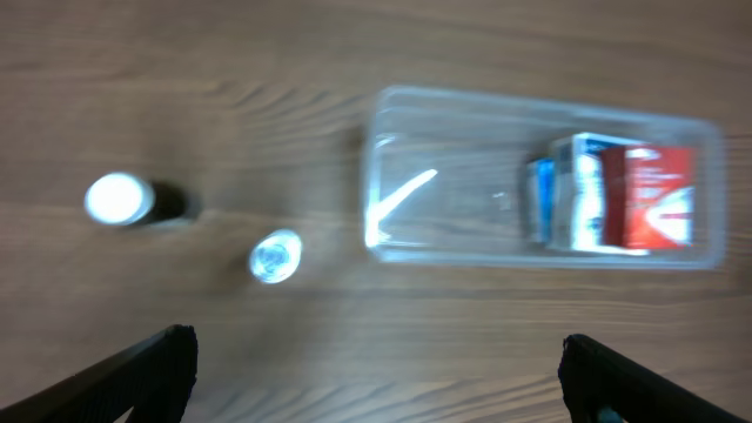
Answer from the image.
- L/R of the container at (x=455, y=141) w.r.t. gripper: Right
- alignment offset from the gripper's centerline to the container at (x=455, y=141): Right 8.1cm, down 3.6cm
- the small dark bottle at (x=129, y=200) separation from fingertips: 20.5cm
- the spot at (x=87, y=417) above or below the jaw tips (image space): Below
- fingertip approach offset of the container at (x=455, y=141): 31.8cm
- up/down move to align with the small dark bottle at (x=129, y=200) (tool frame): Down 2.2cm
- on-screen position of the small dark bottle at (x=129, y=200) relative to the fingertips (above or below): Above
